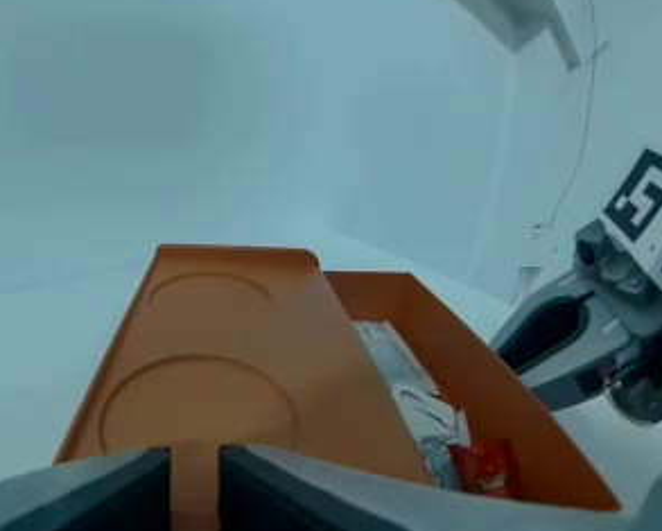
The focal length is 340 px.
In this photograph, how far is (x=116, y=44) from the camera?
295mm

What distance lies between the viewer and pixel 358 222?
29.42 inches

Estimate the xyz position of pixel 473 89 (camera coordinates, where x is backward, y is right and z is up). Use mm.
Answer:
(-969, 427, 490)

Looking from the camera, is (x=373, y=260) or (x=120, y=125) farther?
(x=373, y=260)

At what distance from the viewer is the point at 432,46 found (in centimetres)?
75.7

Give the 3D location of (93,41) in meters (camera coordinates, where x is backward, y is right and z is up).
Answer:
(-0.275, -0.232, 0.257)

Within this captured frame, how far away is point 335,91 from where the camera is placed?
0.574 m

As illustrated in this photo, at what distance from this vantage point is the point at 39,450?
0.483 feet

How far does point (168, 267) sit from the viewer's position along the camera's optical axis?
0.232 meters

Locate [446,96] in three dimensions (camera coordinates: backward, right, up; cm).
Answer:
(-85.9, 30.5, 41.5)

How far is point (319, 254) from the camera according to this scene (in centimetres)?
54.6

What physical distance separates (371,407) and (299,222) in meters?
0.489

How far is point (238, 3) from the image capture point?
0.391 metres

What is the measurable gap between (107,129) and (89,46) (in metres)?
0.098

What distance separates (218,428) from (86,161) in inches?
13.99

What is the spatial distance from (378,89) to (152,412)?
2.275 feet

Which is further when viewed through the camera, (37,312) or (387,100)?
(387,100)

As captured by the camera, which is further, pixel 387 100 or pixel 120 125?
pixel 387 100

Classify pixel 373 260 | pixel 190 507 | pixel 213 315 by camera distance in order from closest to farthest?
pixel 190 507
pixel 213 315
pixel 373 260

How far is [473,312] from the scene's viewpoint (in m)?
0.471

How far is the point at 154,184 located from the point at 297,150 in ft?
0.815

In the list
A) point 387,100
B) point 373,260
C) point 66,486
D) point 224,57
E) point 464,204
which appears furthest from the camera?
point 464,204

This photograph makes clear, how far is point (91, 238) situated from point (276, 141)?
31.2 cm
